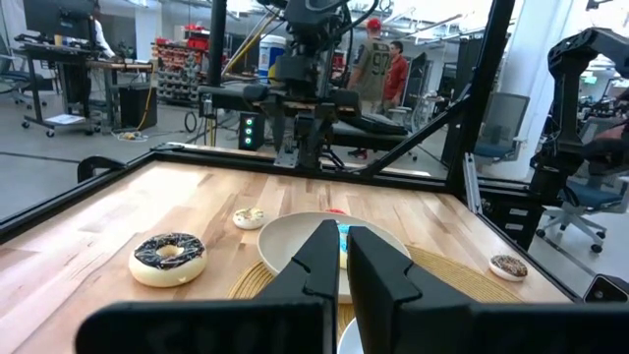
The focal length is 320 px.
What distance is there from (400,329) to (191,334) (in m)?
0.038

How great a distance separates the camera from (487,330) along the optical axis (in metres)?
0.036

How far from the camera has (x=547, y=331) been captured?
36 mm

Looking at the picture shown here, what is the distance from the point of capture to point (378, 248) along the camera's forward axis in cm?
8.3

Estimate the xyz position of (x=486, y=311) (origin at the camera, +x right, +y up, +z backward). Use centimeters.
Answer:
(1.9, -1.5, -3.5)

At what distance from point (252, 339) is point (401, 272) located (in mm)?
43

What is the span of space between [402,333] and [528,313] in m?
0.026

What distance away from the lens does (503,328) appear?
0.036m

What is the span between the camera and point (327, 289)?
0.203ft

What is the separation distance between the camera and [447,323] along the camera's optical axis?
42mm

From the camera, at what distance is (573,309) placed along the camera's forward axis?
0.035 metres

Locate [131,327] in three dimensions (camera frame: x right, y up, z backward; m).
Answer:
(-0.021, -0.016, -0.035)

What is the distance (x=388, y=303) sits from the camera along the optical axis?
6.4cm
